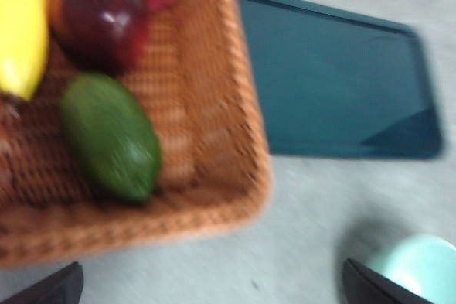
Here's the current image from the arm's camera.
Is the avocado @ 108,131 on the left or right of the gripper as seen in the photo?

left

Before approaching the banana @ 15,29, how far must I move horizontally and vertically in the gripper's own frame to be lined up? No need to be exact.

left 12 centimetres / up 9 centimetres

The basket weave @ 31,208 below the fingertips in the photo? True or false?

false

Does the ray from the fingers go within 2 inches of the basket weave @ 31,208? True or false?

false

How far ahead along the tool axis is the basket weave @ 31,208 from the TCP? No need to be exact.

11 centimetres

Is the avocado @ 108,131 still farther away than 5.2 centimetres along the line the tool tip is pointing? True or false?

true

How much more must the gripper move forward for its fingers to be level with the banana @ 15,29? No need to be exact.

13 centimetres

